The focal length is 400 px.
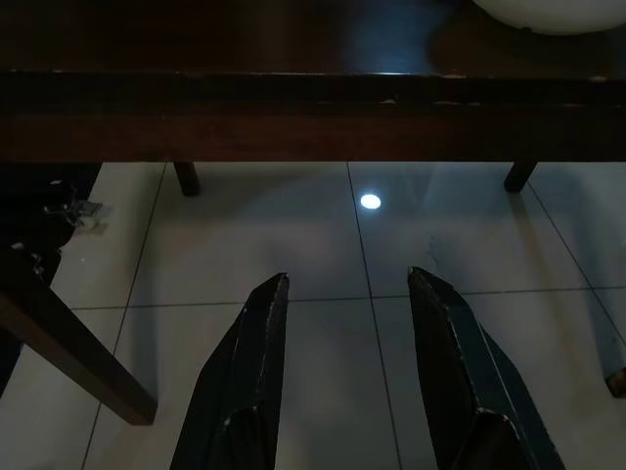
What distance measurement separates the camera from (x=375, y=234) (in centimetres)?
110.2

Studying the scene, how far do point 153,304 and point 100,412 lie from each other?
0.241 meters

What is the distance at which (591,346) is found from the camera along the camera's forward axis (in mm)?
911

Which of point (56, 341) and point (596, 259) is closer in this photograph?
point (56, 341)

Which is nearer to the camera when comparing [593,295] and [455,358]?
[455,358]

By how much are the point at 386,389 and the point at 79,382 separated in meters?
0.557

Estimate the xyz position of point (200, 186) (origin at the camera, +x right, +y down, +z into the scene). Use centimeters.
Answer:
(-34.8, -14.0, 119.5)

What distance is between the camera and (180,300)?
93.7 centimetres

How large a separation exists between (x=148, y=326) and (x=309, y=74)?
2.660 ft

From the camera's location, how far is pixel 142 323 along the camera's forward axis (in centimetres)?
89.7

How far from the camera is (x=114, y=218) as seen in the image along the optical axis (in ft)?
3.603

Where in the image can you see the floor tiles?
(293, 245)

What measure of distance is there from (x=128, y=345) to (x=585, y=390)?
38.03 inches

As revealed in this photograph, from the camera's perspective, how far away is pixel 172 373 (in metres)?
0.830

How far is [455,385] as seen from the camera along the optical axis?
7.6 cm

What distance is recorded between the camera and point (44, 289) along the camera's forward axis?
0.454 m

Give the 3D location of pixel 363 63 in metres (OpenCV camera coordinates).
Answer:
(0.027, -0.104, 0.246)

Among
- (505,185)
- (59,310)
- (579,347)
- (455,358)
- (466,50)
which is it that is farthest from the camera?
(505,185)
